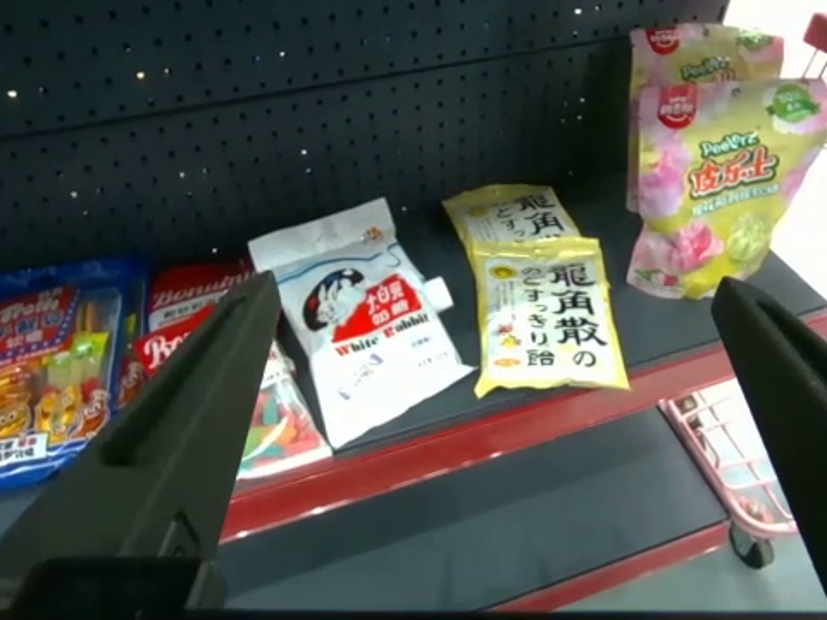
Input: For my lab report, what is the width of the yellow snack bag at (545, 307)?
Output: Approximately 12.3 centimeters.
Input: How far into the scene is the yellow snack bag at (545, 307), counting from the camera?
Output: Roughly 52.6 centimeters.
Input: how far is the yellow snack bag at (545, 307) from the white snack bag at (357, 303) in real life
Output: I'd say 17.2 centimeters.
